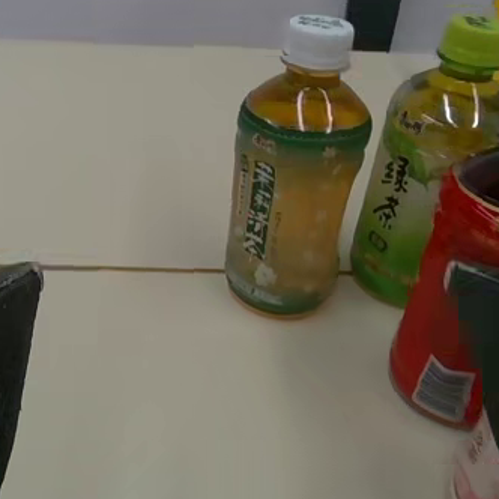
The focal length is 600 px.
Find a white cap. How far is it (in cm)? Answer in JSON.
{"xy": [319, 42], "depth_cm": 24.5}
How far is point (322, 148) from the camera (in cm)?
26.1
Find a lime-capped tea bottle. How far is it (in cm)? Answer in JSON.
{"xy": [445, 111], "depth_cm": 27.0}
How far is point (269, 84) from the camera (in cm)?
27.0
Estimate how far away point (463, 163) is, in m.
0.23
